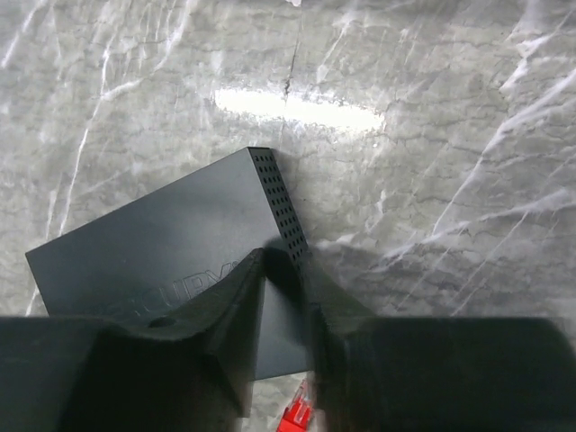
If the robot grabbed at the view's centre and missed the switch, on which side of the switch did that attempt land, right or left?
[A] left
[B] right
B
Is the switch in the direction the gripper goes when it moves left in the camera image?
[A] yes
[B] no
A
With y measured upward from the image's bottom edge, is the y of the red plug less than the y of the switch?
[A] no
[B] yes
B
